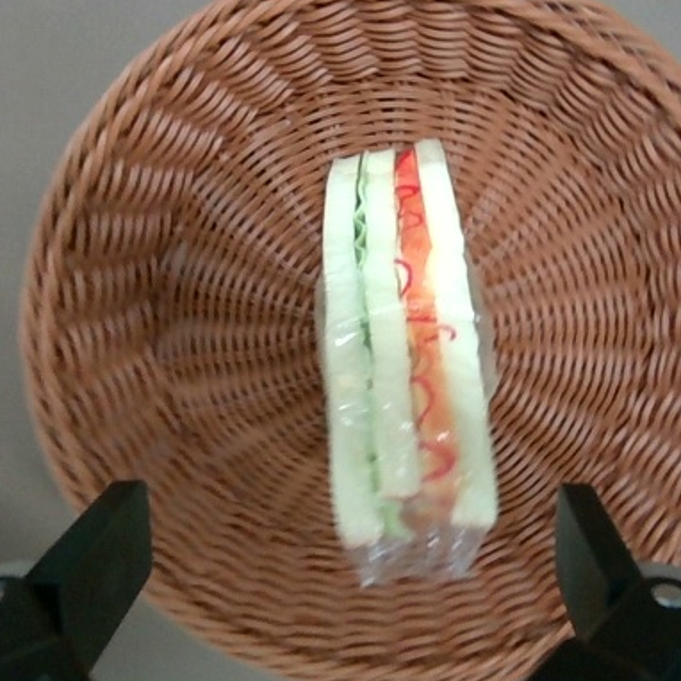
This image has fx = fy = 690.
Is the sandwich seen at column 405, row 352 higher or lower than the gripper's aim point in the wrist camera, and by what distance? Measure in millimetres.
Up 17 millimeters.
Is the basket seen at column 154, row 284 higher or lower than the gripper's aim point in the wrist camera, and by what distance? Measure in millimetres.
Up 24 millimeters.
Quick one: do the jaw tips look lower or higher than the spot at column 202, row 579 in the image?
Higher.
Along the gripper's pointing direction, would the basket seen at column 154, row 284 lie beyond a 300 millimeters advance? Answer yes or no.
No.
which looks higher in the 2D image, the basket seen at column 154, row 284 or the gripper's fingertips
The basket seen at column 154, row 284.
